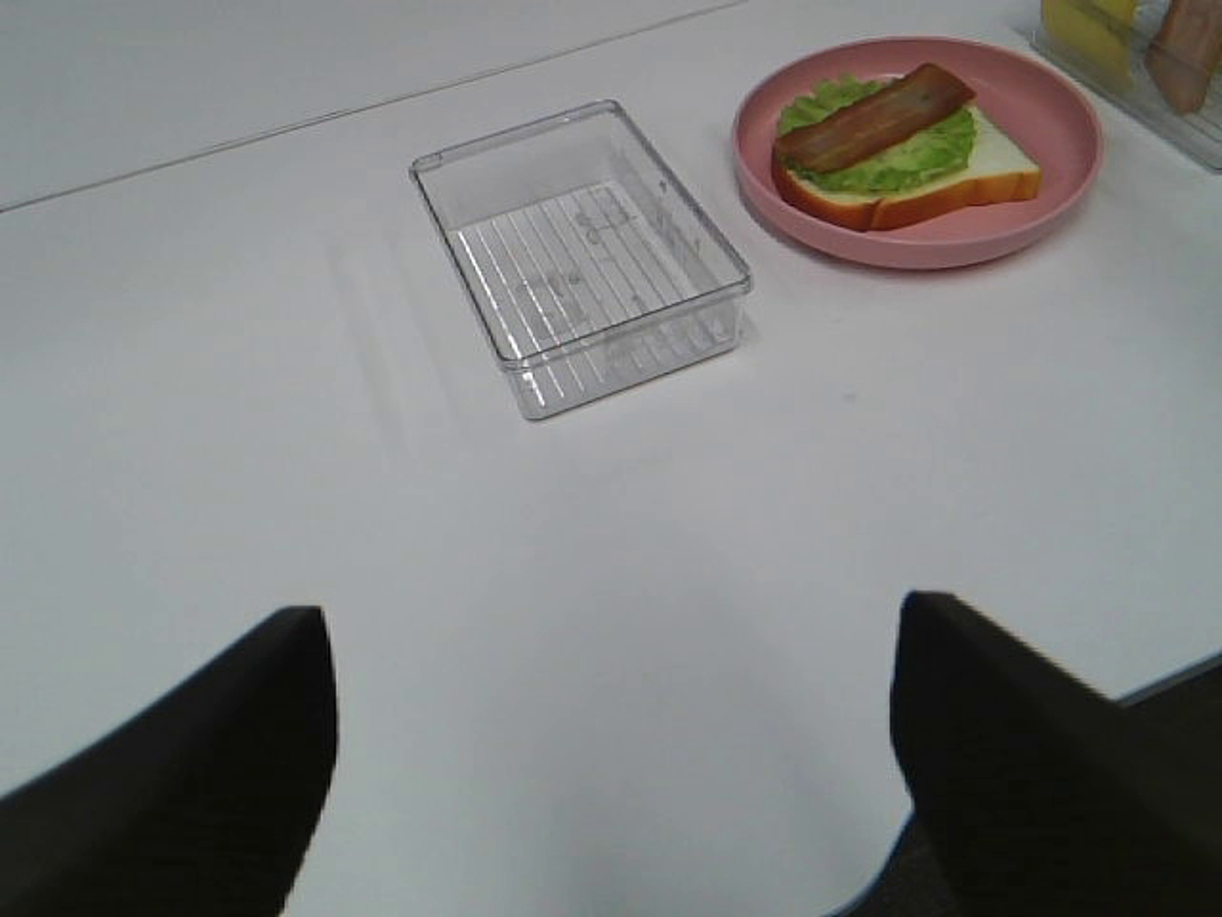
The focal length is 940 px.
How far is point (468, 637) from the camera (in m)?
0.401
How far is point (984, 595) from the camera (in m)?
0.392
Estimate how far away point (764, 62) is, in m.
0.681
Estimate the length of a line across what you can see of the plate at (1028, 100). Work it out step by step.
Actual size ≈ 20.4 cm
Edges: (736, 152), (1102, 152)
Size in pixels = 1102 − 736 = 366 px
